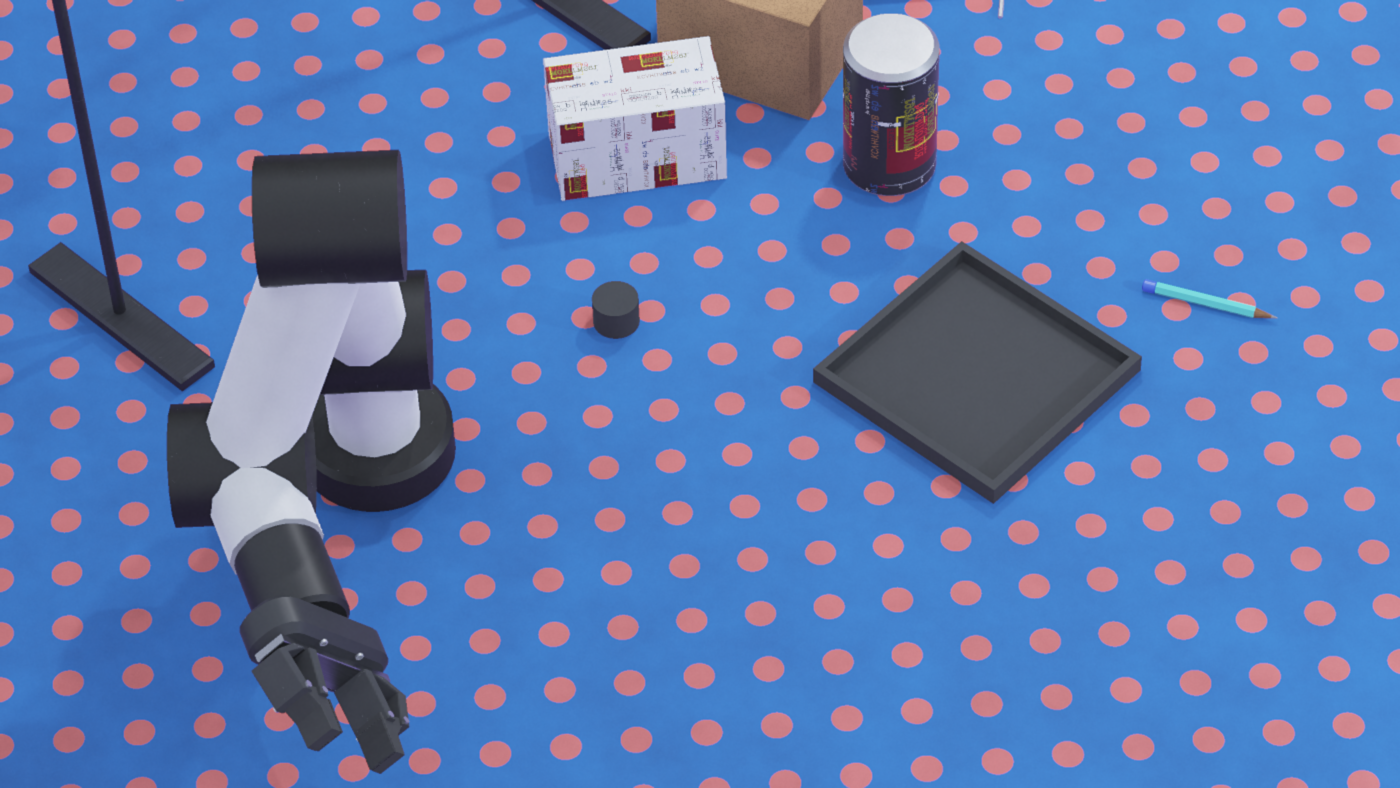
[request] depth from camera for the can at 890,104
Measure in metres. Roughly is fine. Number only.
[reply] 2.9
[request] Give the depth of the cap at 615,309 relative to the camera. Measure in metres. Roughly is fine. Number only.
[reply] 2.8
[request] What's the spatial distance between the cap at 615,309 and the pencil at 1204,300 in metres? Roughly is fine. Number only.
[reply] 0.4
